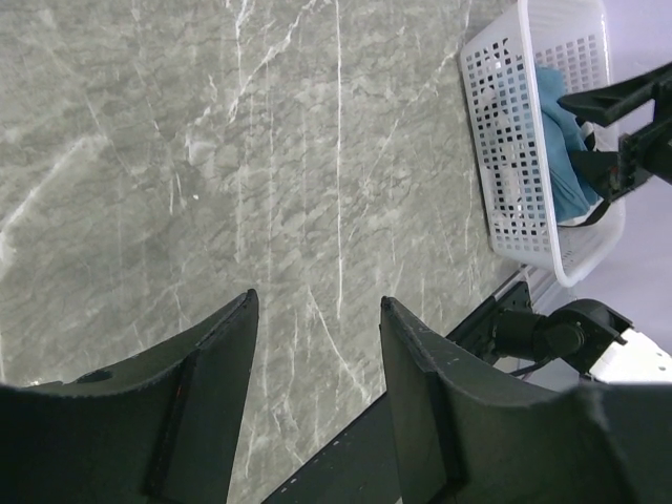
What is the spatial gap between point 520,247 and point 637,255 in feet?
0.96

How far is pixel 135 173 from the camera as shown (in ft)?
0.91

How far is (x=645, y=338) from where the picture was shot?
1.471 feet

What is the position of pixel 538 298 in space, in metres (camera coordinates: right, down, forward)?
(0.329, 0.071, 0.660)

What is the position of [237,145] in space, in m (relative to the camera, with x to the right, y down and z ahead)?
(-0.077, -0.087, 0.327)

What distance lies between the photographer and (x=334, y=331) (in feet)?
1.29

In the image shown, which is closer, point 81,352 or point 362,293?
point 81,352

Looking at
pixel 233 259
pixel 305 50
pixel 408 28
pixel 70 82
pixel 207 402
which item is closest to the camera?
pixel 207 402

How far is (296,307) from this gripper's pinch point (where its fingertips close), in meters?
0.22

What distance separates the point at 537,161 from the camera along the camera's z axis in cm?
45.9

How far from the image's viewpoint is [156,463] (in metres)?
0.07

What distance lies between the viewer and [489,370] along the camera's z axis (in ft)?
0.28

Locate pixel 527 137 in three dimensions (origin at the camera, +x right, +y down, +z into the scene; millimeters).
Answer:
(218, -133, 461)

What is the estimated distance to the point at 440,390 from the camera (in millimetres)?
72

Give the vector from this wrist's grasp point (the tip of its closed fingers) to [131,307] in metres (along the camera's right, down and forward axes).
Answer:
(-0.132, 0.018, 0.128)

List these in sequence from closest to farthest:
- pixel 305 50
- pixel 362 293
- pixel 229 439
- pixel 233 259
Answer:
pixel 229 439
pixel 233 259
pixel 305 50
pixel 362 293

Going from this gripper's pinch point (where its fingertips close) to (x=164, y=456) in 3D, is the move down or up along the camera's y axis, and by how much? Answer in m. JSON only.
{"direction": "down", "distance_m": 0.017}

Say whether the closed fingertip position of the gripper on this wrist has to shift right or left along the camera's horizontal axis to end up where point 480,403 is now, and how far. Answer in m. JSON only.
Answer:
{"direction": "right", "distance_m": 0.024}

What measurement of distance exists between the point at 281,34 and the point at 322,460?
0.39 metres

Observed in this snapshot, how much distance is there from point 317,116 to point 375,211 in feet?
0.37

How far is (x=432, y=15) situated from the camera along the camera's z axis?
48.6 centimetres

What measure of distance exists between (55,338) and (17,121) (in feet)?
0.43

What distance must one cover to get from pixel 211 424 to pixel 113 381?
34 millimetres

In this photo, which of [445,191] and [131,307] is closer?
[131,307]

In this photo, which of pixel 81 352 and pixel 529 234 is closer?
pixel 81 352

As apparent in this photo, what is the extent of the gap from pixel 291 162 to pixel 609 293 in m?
0.65

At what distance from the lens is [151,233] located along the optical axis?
0.937 ft
